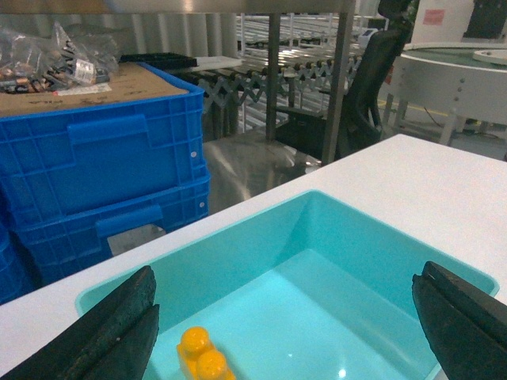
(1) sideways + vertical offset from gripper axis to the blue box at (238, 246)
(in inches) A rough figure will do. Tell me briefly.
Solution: You'd move 1 inch to the left and 7 inches down.
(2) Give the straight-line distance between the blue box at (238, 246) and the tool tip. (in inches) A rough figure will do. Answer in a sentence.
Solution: The blue box at (238, 246) sits 12 inches from the gripper's fingertips.
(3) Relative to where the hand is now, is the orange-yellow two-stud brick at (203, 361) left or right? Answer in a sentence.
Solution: To line up with the orange-yellow two-stud brick at (203, 361), the gripper must shift left.
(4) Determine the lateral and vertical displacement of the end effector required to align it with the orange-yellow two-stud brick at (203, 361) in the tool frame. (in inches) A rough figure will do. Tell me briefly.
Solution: You'd move 2 inches to the left and 7 inches down.
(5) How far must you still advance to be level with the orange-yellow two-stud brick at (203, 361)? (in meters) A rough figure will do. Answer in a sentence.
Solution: In the pointing direction, the distance still to close between the jaws and the orange-yellow two-stud brick at (203, 361) is 0.09 meters.
